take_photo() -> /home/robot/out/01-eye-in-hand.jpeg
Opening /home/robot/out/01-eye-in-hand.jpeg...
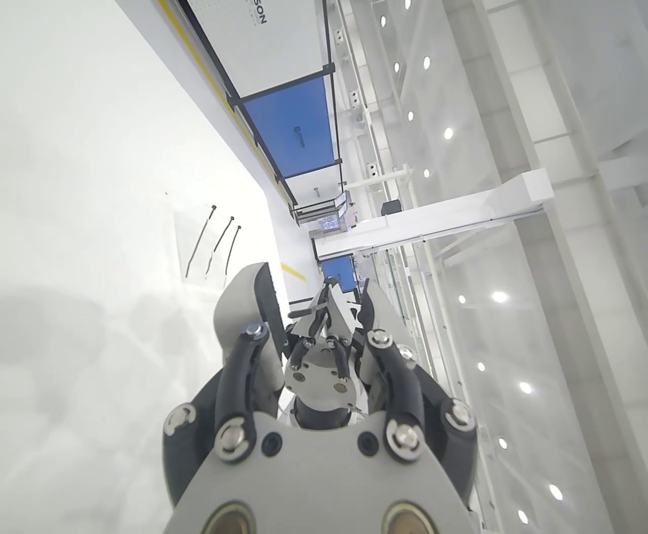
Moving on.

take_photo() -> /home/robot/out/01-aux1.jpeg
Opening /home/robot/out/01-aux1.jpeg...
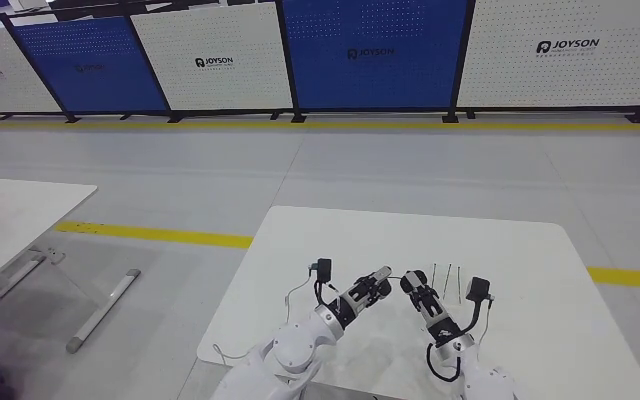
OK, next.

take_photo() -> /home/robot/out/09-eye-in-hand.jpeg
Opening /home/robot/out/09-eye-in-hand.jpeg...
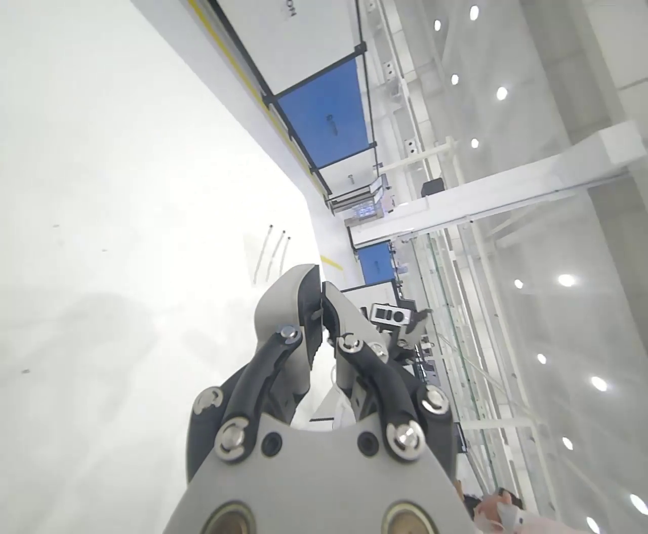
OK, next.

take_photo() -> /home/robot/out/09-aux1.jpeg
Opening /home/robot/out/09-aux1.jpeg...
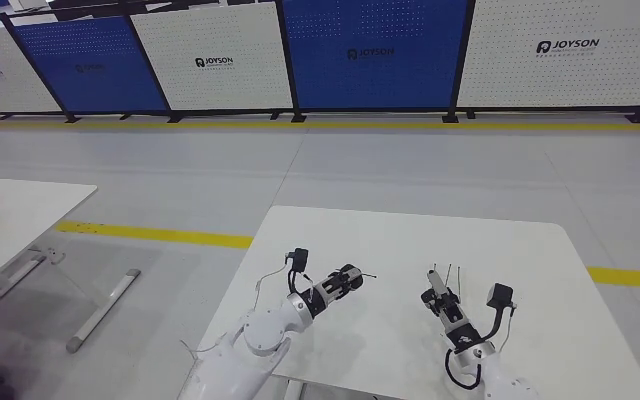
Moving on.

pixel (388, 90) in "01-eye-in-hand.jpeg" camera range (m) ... 4.2
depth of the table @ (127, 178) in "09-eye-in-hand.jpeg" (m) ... 0.2
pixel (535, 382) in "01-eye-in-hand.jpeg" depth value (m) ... 2.8
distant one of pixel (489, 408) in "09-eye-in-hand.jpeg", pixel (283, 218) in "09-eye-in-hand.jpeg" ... pixel (489, 408) in "09-eye-in-hand.jpeg"
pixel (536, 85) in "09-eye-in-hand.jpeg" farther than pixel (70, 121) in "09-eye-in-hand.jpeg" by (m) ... 2.4
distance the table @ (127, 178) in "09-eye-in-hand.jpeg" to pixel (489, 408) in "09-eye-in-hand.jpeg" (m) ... 5.6
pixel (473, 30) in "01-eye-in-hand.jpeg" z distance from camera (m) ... 2.8
